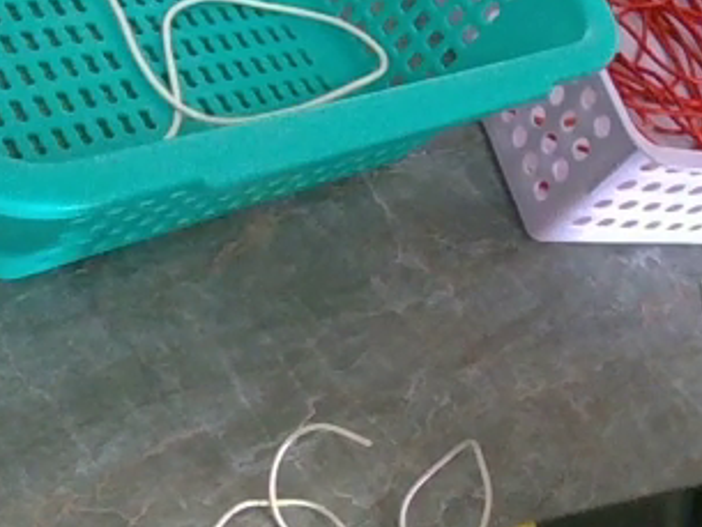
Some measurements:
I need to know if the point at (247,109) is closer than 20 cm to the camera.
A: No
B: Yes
A: No

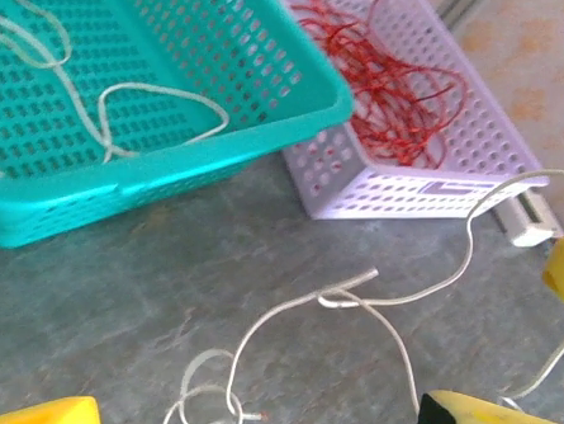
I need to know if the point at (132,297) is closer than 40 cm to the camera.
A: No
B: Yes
B: Yes

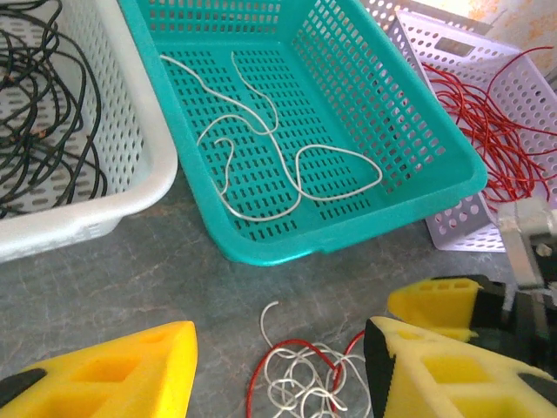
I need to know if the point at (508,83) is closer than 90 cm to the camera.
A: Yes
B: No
A: Yes

